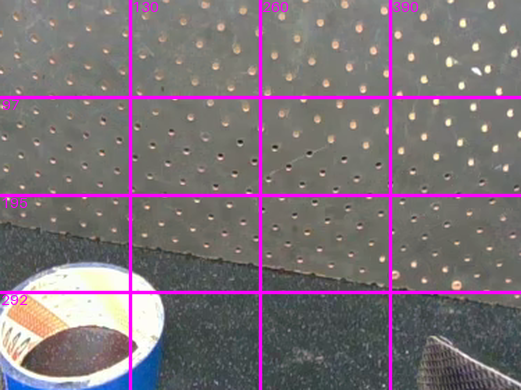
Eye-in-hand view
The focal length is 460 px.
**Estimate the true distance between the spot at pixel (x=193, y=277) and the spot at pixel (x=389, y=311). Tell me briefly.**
About 6.1 in, straight-line.

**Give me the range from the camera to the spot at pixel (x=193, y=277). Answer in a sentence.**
The spot at pixel (x=193, y=277) sits about 13.9 in away.

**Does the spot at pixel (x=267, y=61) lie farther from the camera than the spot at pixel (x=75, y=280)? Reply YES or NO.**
YES.

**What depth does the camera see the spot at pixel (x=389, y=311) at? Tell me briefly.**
Roughly 14.2 in from the viewpoint.

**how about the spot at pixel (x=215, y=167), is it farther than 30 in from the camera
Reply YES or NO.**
NO.

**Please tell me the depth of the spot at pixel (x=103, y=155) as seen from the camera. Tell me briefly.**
Somewhere near 13.4 in.

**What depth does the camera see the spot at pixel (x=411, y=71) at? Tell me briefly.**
12.3 in, roughly.

